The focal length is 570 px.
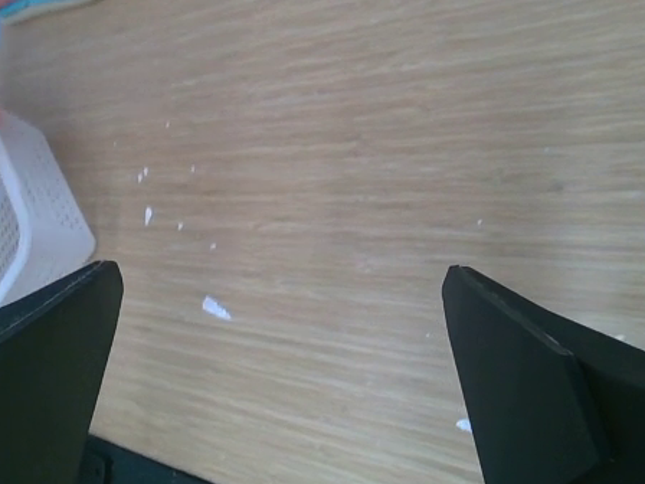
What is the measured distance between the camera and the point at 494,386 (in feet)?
0.388

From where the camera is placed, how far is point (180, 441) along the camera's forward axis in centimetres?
50.0

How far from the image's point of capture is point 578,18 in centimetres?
34.3

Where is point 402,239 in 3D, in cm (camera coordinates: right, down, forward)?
(5.5, -0.2, 39.7)

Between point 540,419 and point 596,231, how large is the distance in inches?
10.54

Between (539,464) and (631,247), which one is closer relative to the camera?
(539,464)

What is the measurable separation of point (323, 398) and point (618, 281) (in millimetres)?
214

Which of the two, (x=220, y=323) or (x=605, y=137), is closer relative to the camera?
(x=605, y=137)

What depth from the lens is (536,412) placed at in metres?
0.099

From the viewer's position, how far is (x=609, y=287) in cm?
32.8

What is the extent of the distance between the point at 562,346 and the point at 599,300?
0.869ft

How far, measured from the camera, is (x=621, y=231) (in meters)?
0.326

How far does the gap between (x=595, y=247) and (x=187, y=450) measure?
365mm

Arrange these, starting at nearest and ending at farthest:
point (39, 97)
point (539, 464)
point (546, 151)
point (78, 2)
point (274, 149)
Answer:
point (539, 464), point (546, 151), point (274, 149), point (78, 2), point (39, 97)

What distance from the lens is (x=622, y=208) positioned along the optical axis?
1.071 ft

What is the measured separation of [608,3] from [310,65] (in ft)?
0.698

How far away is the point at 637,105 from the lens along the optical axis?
0.325 metres

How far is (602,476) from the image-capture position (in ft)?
0.259

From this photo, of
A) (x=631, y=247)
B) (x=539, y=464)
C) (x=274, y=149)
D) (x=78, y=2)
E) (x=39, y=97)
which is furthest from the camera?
(x=39, y=97)

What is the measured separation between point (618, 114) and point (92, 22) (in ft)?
1.800

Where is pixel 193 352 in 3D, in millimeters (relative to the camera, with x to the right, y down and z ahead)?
(-114, 97, 497)

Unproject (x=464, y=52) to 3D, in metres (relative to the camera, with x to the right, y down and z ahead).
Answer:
(0.096, -0.128, 0.380)
